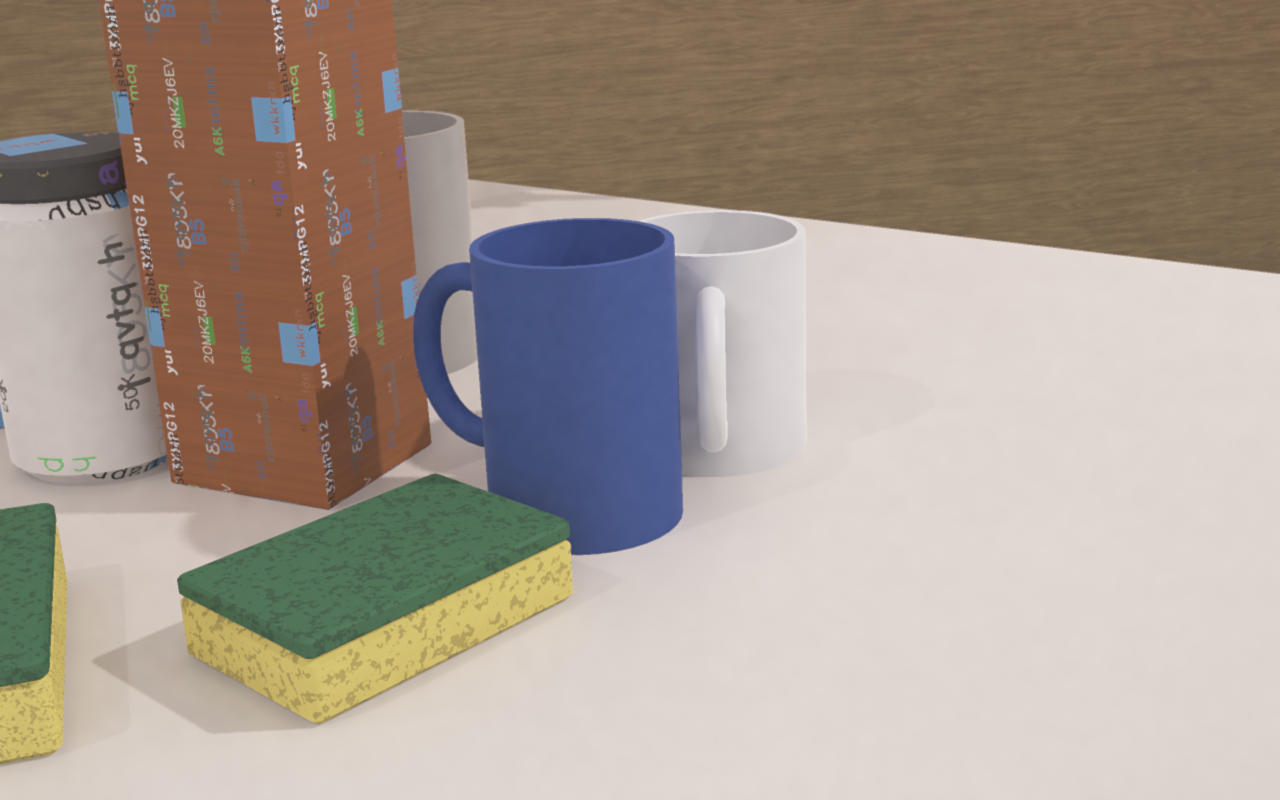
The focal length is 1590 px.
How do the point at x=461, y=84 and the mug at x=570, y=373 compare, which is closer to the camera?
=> mug at x=570, y=373
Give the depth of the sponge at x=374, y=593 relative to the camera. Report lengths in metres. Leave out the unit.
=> 0.446
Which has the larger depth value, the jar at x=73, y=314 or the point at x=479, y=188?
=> point at x=479, y=188
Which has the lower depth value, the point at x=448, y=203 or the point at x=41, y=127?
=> point at x=448, y=203
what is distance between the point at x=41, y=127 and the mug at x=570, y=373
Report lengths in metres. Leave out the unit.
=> 2.699
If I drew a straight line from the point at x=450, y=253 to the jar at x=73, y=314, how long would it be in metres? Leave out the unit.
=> 0.174
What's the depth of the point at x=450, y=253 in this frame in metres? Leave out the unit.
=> 0.694
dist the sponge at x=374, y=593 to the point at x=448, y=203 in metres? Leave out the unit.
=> 0.279
